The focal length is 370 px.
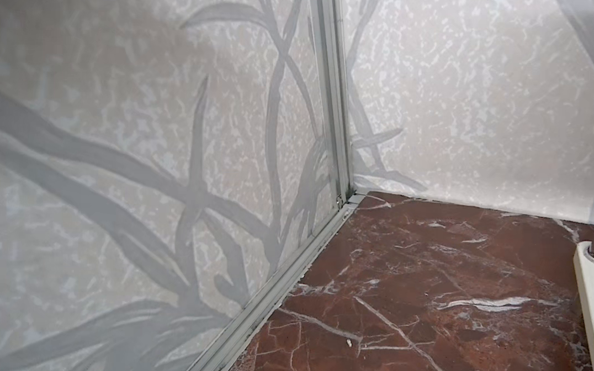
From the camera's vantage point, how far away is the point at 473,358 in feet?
1.03

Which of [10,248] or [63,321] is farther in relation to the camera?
[63,321]

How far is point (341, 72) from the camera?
595 millimetres

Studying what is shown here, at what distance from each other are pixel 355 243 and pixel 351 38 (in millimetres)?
286

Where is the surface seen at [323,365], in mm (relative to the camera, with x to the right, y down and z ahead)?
(26, 163, 342)

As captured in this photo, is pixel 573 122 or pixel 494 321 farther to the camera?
pixel 573 122

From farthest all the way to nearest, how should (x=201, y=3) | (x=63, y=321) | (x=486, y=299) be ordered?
(x=201, y=3) → (x=486, y=299) → (x=63, y=321)

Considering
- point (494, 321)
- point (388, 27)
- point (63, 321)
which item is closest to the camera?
point (63, 321)

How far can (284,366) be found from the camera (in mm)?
350

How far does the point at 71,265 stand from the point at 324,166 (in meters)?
0.40

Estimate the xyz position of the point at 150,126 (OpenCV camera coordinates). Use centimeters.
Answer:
(-13.2, -4.8, 37.5)

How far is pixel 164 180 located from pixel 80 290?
117mm

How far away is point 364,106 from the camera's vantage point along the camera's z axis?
1.991 feet

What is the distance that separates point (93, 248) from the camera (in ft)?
1.11

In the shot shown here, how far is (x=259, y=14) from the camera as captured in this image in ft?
1.57

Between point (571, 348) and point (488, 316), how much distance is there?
7.6 centimetres

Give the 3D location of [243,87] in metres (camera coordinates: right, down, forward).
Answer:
(-0.059, -0.105, 0.468)

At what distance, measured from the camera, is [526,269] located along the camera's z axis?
400 millimetres

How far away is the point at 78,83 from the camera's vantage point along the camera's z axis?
32.1 cm

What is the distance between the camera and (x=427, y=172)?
1.944 ft

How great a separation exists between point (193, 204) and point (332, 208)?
0.31 meters

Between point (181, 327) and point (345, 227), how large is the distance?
0.25m

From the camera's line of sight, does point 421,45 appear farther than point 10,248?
Yes
